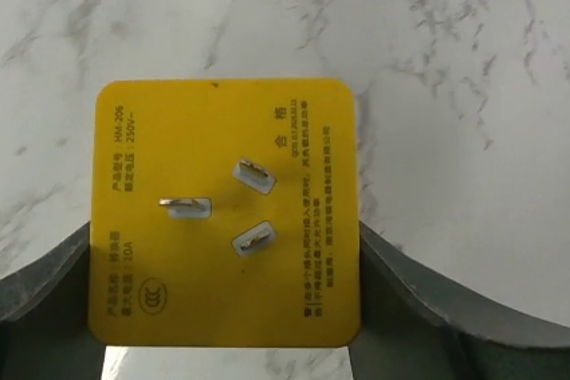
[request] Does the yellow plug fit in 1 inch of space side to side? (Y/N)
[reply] N
